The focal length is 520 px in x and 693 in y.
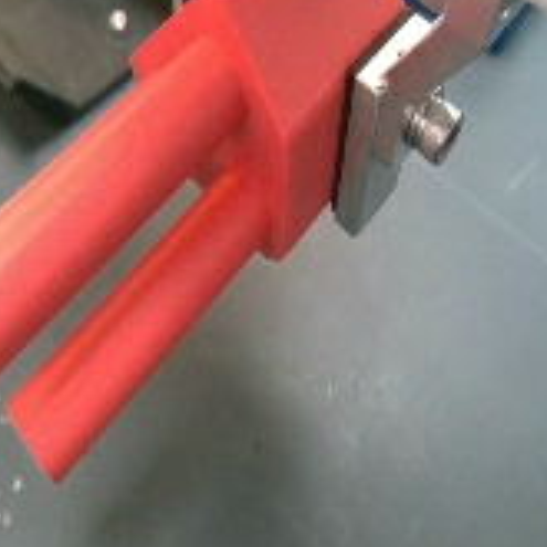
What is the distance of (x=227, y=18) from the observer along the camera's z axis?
106mm

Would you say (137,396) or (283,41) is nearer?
(283,41)

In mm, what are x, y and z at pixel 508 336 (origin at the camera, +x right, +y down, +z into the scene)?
(97, 19, 218)

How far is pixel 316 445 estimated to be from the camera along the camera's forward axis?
0.631ft

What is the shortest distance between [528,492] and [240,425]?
10.4cm

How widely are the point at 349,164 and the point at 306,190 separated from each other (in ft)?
0.040

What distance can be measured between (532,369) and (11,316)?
193 mm

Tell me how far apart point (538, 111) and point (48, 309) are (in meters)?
0.272

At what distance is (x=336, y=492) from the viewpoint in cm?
18.6

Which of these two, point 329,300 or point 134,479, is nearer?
point 134,479

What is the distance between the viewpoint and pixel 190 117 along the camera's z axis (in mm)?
107

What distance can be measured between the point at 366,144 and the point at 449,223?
134 millimetres

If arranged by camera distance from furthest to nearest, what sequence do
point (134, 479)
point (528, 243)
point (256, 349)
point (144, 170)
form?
1. point (528, 243)
2. point (256, 349)
3. point (134, 479)
4. point (144, 170)

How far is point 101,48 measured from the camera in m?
0.273

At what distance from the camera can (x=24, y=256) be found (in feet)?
0.305

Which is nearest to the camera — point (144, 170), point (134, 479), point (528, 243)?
point (144, 170)

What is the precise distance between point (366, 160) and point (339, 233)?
11.0 cm

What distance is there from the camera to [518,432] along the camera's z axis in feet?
0.654

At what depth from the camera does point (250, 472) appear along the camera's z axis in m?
0.187

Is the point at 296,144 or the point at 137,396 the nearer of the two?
the point at 296,144

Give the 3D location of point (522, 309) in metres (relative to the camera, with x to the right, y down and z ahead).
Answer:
(0.105, 0.011, 0.224)

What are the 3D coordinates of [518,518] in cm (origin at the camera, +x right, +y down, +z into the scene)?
(8.4, 6.3, 18.6)

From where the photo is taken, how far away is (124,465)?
18.5cm
